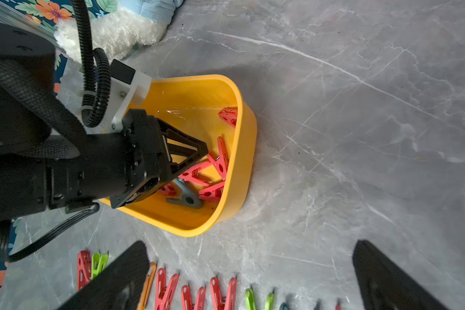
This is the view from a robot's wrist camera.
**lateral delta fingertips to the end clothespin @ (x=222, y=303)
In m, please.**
left 0.027

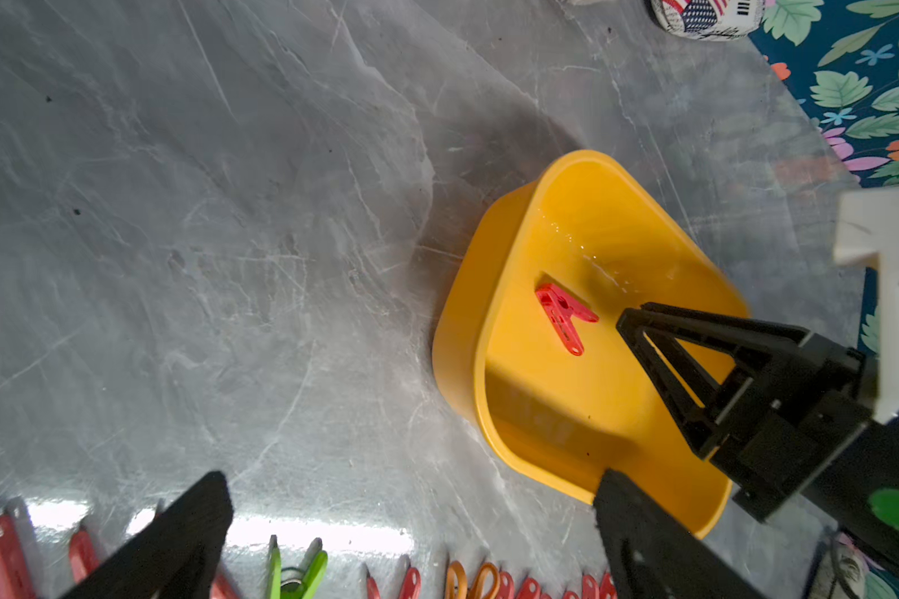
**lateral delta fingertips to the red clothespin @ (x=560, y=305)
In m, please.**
right 0.097

